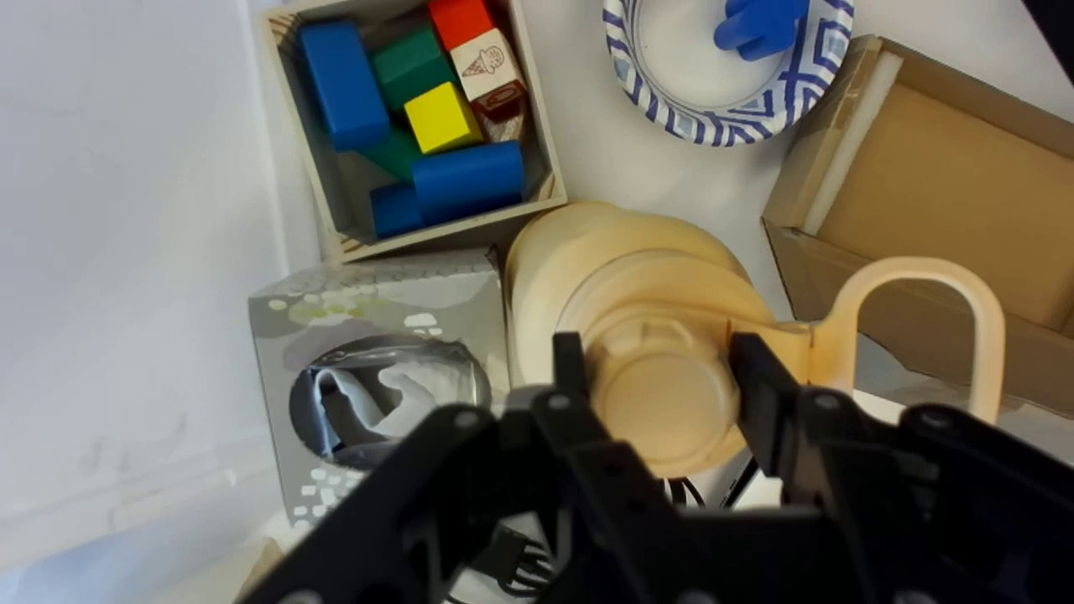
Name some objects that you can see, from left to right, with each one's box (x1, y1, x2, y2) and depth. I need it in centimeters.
tissue box: [248, 249, 509, 526], 27.8 cm
open cardboard box: [260, 0, 566, 262], 38.7 cm
blue block: [299, 21, 389, 151], 33.1 cm
green block: [359, 126, 422, 182], 36.5 cm
blue plastic object: [370, 183, 427, 239], 37.6 cm
green block: [371, 25, 455, 112], 33.7 cm
yellow block: [404, 82, 483, 154], 34.5 cm
blue plastic object: [412, 141, 524, 226], 34.6 cm
ice cream wooden block: [451, 29, 526, 113], 33.7 cm
patterned paper plate: [602, 0, 854, 147], 38.5 cm
open cardboard box: [764, 37, 1074, 418], 42.5 cm

